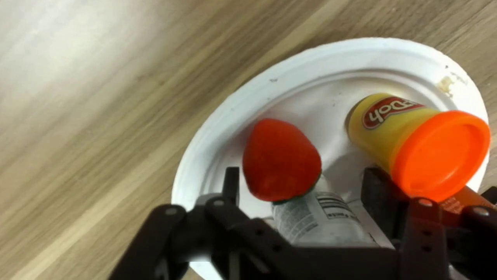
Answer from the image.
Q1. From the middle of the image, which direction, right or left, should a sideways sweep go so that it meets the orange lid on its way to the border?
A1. Right

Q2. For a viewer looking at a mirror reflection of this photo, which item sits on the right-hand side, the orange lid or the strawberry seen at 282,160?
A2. The strawberry

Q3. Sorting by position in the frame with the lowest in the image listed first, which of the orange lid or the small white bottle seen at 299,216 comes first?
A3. The small white bottle

